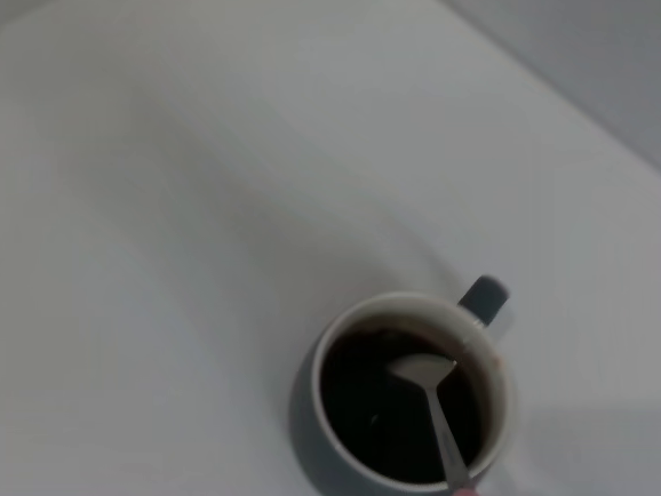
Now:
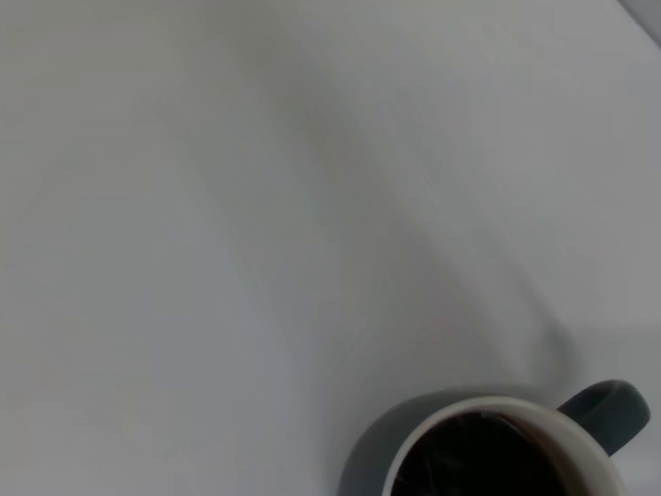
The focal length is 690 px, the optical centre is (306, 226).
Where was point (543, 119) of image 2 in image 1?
[425, 114]
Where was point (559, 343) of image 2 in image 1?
[462, 280]
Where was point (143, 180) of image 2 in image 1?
[107, 199]
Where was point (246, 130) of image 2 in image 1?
[187, 151]
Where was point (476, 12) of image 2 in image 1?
[360, 41]
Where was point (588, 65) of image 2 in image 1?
[453, 71]
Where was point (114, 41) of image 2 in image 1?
[70, 96]
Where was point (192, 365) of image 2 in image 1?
[166, 338]
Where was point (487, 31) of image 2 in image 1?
[371, 54]
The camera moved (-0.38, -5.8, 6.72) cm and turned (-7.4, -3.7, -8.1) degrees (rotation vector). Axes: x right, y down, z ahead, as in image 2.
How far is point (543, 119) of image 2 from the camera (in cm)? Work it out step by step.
Match in image 1: (425, 114)
Lens distortion: small
With the camera's turn undone = (425, 114) rotated by (7.4, 3.7, 8.1) degrees = (497, 40)
Parallax in y = 40 - 119 = -79 px
Pixels from centre = 40 - 226 = -186 px
Depth = (focal length × move down - pixels from centre × move ahead) / parallax = (690 × (-5.8) - (-186) × 6.72) / (-79) = (-4002 - (-1249.92)) / (-79) = -2752.08 / (-79) = 34.8 cm
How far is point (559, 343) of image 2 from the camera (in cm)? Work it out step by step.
Match in image 1: (462, 280)
Lens distortion: small
With the camera's turn undone = (462, 280) rotated by (7.4, 3.7, 8.1) degrees = (506, 216)
Parallax in y = 216 - 343 = -127 px
Pixels from centre = 216 - 226 = -10 px
Depth = (focal length × move down - pixels from centre × move ahead) / parallax = (690 × (-5.8) - (-10) × 6.72) / (-127) = (-4002 - (-67.2)) / (-127) = -3934.8 / (-127) = 31.0 cm
